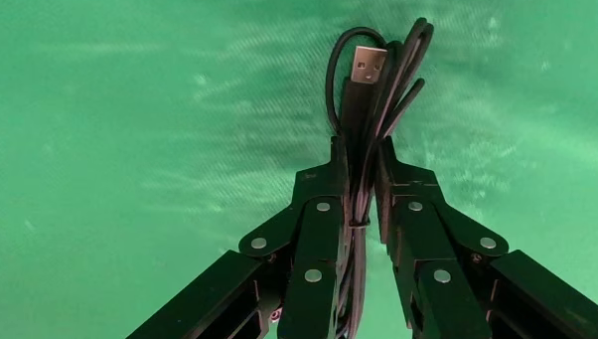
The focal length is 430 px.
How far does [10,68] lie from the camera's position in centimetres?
15.5

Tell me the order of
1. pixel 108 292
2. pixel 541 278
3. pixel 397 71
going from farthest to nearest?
1. pixel 108 292
2. pixel 397 71
3. pixel 541 278

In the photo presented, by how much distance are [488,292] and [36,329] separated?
182 mm

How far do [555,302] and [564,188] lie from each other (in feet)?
0.412

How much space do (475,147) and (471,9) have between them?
5.5cm

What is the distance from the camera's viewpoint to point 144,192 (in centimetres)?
17.3

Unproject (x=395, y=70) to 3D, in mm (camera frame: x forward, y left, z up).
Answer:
(149, -34, 35)

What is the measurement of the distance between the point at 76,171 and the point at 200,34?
0.069m

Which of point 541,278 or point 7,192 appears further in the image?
point 7,192

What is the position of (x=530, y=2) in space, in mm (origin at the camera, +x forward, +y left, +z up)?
(155, -89, 64)

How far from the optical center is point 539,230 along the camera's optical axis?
0.623 ft

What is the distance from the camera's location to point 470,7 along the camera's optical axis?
0.155m

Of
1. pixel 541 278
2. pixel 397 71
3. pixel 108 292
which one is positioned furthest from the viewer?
pixel 108 292

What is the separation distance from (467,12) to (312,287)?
124mm

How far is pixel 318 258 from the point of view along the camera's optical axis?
0.093 m

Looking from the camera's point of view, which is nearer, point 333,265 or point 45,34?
point 333,265

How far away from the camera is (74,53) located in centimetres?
15.4

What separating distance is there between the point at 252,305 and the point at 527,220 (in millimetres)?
146

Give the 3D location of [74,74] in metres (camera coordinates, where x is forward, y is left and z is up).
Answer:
(0.156, 0.078, 0.033)

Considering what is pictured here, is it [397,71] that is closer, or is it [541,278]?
[541,278]

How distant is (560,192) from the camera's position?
0.604 feet

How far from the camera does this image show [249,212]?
0.179 meters

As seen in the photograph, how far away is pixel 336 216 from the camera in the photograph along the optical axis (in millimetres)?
110
